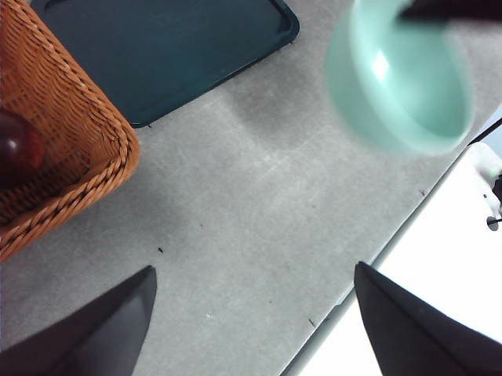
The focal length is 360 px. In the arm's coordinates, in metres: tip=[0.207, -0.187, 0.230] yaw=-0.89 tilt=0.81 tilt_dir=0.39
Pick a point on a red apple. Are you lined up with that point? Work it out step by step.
Red apple: at (21, 144)
Where the gripper would land if lowered straight down: (189, 316)
Error right in the picture ≈ -0.133 m
Error up in the picture ≈ 0.106 m
Picture right, in the arm's axes = (cos(yaw), sin(yaw)) = (cos(-0.89), sin(-0.89)) = (0.629, -0.777)
Picture up, in the arm's axes = (-sin(yaw), cos(yaw)) = (0.777, 0.629)
Move = error right × picture right + error up × picture up = -0.133 × (0.629, -0.777) + 0.106 × (0.777, 0.629) = (-0.001, 0.170) m
Target = tip + move = (0.207, -0.187) + (-0.001, 0.170) = (0.206, -0.017) m
Distance to move = √((-0.001)² + 0.170²) = 0.170 m
Lined up (within 0.02 m)? 0.170 ≥ 0.02, so no
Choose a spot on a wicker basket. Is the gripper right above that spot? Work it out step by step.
Wicker basket: at (89, 140)
Where the gripper would land if lowered straight down: (189, 316)
Error right in the picture ≈ -0.096 m
Error up in the picture ≈ 0.133 m
Picture right, in the arm's axes = (cos(yaw), sin(yaw)) = (cos(-0.89), sin(-0.89)) = (0.629, -0.777)
Picture up, in the arm's axes = (-sin(yaw), cos(yaw)) = (0.777, 0.629)
Move = error right × picture right + error up × picture up = -0.096 × (0.629, -0.777) + 0.133 × (0.777, 0.629) = (0.043, 0.158) m
Target = tip + move = (0.207, -0.187) + (0.043, 0.158) = (0.250, -0.029) m
Distance to move = √(0.043² + 0.158²) = 0.164 m
Lined up (within 0.02 m)? 0.164 ≥ 0.02, so no
